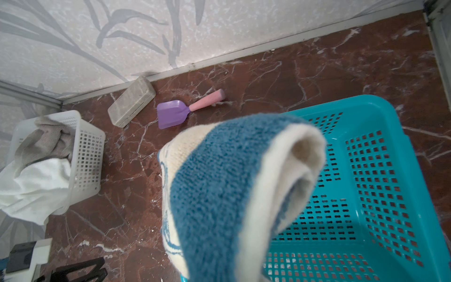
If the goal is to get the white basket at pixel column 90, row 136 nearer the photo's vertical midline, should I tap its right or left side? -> left
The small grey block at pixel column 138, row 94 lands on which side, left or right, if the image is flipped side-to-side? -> right
